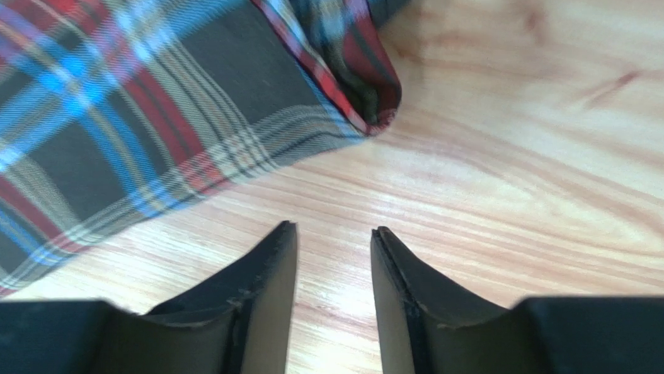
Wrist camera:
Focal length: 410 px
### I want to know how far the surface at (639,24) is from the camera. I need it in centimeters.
13.2

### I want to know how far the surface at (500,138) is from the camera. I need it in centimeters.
16.4

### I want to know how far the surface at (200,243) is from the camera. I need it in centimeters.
24.0

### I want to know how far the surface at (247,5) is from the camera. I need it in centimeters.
13.7

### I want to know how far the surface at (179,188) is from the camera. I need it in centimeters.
19.7

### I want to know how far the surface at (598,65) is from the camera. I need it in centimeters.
14.1

